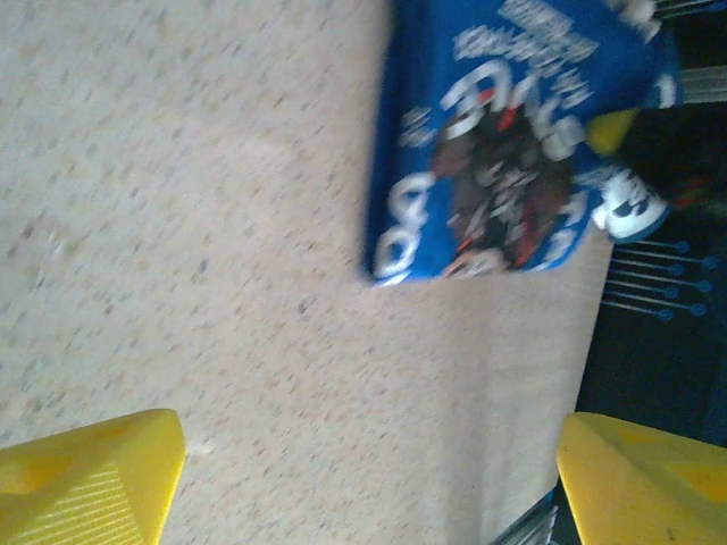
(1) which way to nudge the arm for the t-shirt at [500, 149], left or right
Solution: Right
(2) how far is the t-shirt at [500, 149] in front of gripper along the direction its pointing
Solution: ~23.1 centimeters
